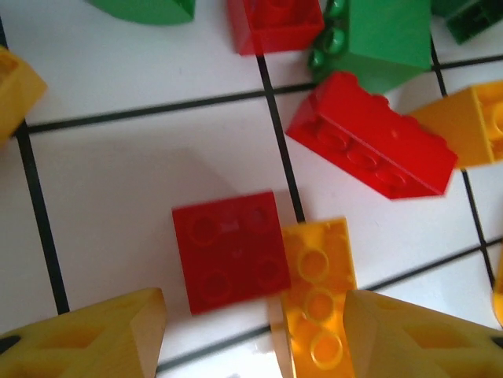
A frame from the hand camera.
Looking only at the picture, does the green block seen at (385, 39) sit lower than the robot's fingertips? no
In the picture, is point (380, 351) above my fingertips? no
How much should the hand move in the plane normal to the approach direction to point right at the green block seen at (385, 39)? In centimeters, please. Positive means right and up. [+5.2, +7.2]
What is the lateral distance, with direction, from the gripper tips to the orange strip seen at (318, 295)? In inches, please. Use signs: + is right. +1.0
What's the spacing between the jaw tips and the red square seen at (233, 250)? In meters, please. 0.018
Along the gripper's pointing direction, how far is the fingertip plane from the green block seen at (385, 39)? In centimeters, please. 6.7
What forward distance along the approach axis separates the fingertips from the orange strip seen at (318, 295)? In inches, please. 0.8
